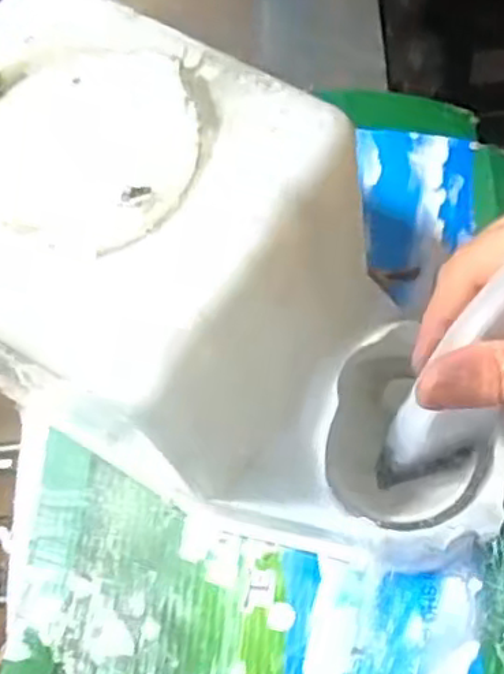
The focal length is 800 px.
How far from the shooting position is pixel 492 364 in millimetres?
263

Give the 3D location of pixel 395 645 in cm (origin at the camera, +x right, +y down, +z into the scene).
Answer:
(6.4, 13.8, 34.3)

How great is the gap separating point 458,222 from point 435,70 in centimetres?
81.1

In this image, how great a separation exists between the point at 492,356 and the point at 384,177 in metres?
0.211

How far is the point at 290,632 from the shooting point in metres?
0.361

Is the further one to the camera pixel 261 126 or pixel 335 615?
pixel 335 615

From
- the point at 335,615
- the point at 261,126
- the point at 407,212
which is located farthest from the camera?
the point at 407,212

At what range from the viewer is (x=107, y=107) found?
0.289 meters

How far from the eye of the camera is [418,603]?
1.145 feet

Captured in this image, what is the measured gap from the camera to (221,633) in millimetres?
365

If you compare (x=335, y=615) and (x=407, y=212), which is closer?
(x=335, y=615)

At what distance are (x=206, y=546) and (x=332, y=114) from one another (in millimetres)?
211

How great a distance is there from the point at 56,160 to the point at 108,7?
68mm

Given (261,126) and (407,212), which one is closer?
(261,126)

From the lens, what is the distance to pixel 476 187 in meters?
0.447

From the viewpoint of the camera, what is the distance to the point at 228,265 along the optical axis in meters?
0.260

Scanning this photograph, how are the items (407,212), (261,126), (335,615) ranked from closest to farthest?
(261,126)
(335,615)
(407,212)

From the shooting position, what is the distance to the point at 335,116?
27.5cm

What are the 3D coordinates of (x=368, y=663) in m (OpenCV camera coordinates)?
(0.052, 0.146, 0.343)

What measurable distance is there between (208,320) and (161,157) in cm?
5.9

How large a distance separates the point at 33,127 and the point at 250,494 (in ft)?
0.541

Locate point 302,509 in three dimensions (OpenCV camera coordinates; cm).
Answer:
(2.2, 7.4, 33.9)

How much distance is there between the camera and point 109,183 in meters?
0.277
